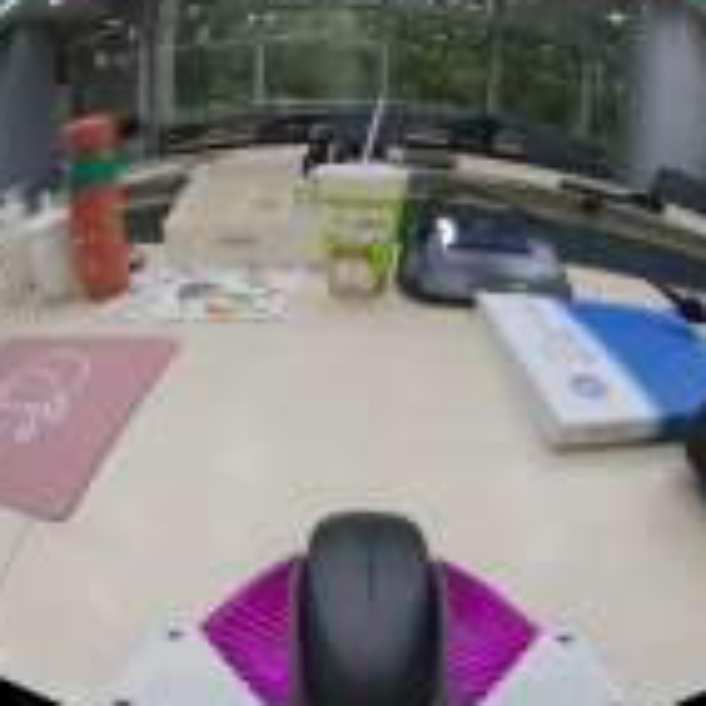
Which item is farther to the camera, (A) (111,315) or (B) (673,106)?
(B) (673,106)

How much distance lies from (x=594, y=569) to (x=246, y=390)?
0.261 metres

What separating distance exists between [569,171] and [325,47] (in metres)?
3.269

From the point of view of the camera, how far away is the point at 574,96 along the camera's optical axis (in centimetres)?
422.8

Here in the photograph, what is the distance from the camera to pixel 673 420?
0.843 feet

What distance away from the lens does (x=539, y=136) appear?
2.601 meters

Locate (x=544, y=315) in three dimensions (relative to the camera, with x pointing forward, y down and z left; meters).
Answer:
(0.387, -0.039, -0.181)

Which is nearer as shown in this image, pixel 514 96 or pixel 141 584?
pixel 141 584

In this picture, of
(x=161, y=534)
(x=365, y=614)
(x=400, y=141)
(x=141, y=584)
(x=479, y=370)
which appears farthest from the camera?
(x=400, y=141)

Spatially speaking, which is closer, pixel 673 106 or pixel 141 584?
pixel 141 584

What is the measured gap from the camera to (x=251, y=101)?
4.396m

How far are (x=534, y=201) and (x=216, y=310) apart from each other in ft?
4.632

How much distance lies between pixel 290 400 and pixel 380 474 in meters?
0.092

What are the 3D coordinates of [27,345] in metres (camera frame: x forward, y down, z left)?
(0.374, -0.020, 0.355)

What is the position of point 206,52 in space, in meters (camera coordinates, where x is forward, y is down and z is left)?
(3.990, -3.642, 1.751)

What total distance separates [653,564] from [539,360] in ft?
0.580

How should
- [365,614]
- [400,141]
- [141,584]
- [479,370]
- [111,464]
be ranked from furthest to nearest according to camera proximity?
[400,141], [479,370], [111,464], [141,584], [365,614]

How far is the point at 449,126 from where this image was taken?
464.6cm

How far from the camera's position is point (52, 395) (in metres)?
0.303

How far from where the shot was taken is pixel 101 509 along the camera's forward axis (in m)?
0.213

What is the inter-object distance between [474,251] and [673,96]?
3913 millimetres

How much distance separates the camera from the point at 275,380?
327 millimetres

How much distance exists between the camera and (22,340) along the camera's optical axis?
384mm
